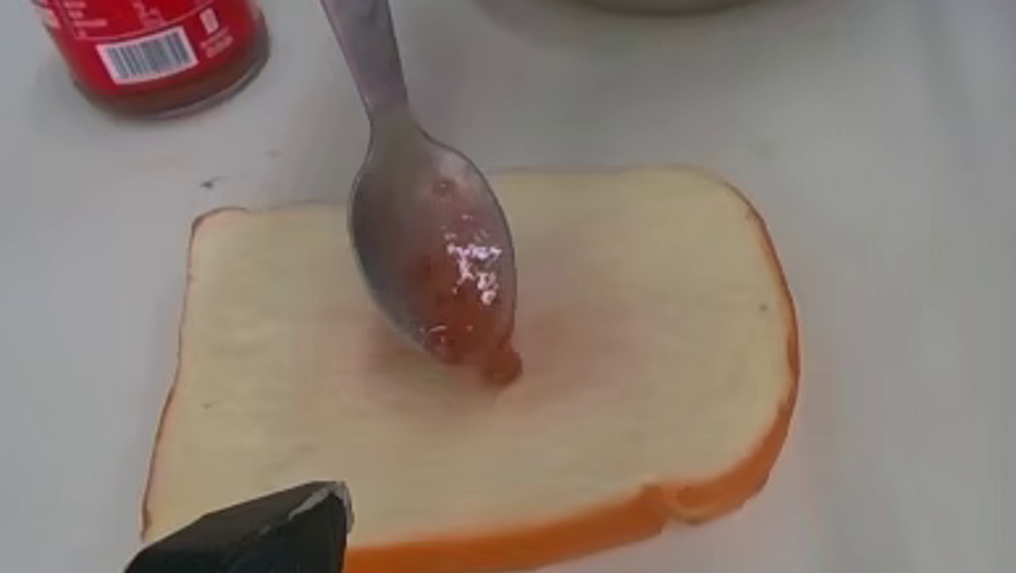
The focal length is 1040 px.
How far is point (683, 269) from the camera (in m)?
0.228
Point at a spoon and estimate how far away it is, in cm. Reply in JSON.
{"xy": [429, 229], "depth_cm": 18.4}
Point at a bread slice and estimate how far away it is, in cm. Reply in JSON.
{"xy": [652, 403], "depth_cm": 20.6}
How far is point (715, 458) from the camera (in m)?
0.197
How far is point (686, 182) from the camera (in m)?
0.244
